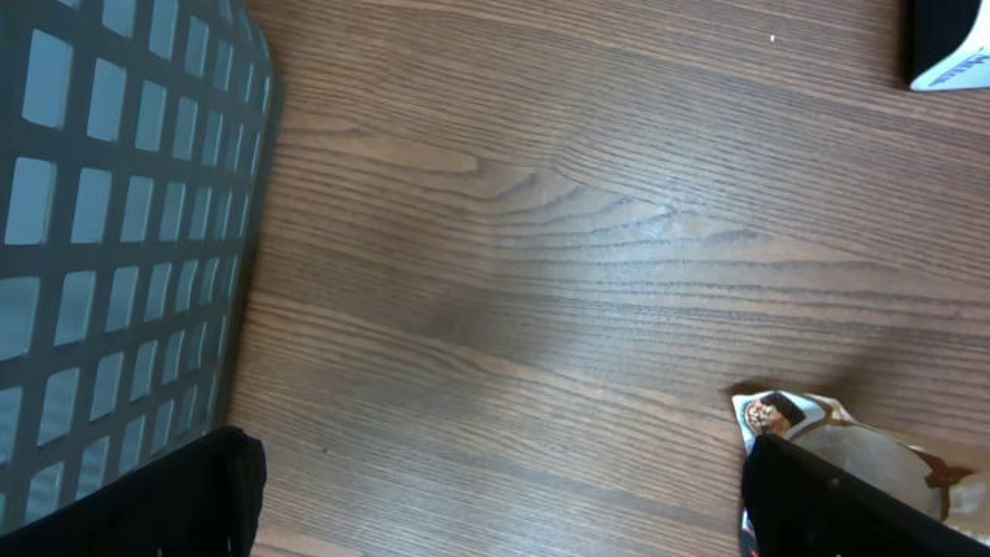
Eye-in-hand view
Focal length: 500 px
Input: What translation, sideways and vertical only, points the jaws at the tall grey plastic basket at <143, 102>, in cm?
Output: left 13.7 cm / up 4.9 cm
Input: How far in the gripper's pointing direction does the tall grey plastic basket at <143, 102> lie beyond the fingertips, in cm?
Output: 13.2 cm
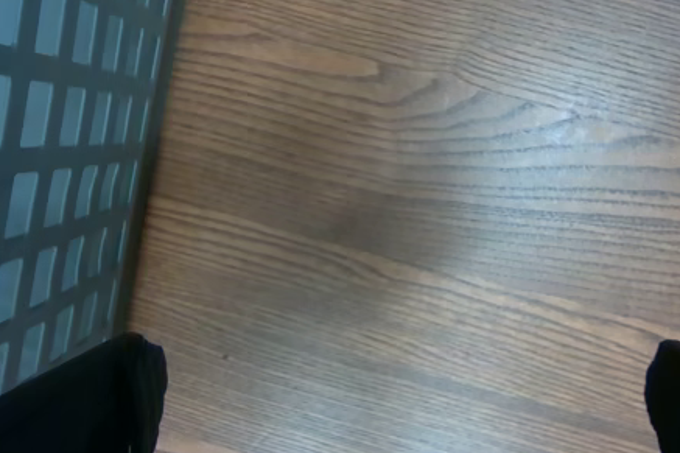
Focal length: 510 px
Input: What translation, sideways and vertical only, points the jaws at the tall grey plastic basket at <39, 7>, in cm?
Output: left 13.6 cm / up 4.9 cm
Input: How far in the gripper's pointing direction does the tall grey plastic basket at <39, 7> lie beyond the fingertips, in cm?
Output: 13.0 cm
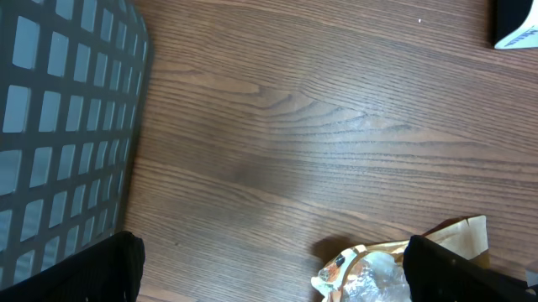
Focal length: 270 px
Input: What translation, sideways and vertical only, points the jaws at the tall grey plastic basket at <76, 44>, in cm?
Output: left 13.5 cm / up 5.6 cm
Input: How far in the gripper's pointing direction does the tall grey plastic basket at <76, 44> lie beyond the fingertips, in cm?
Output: 13.1 cm
